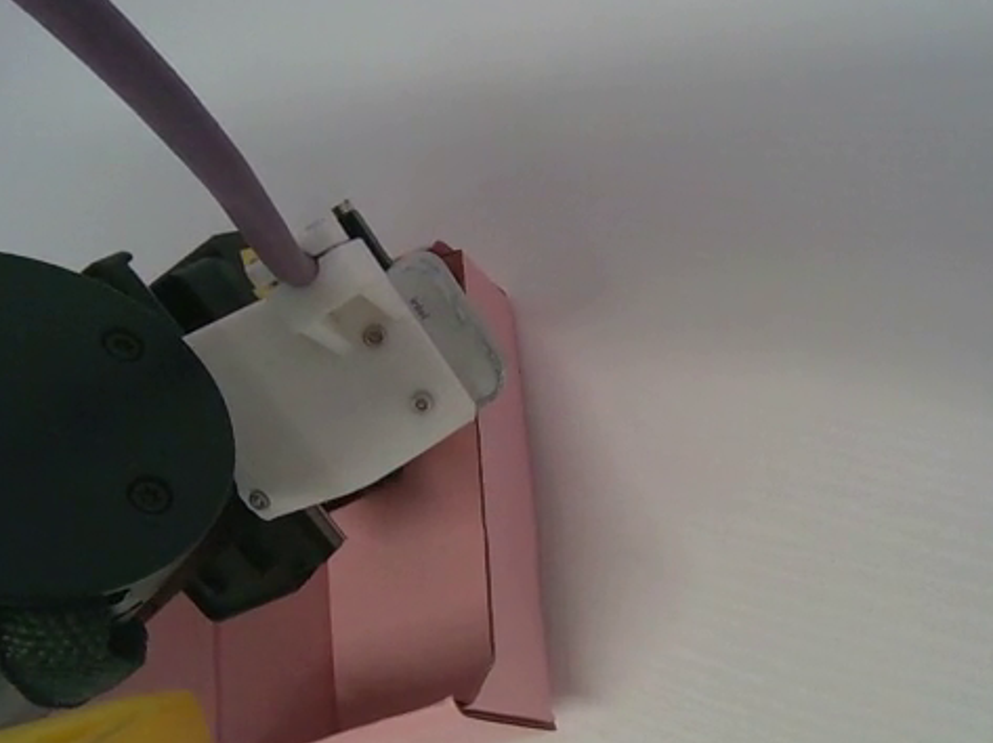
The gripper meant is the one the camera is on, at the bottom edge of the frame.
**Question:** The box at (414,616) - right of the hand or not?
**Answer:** nope

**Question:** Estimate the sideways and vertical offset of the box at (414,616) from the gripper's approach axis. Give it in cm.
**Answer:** The in-plane displacement from the gripper axis to the box at (414,616) amounts to 7.2 cm left and 11.5 cm down.

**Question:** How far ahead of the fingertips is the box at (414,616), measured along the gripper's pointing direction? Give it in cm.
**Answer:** Ignoring sideways offset, the box at (414,616) is ahead of the fingertips along the gripper's pointing direction by 15.6 cm.

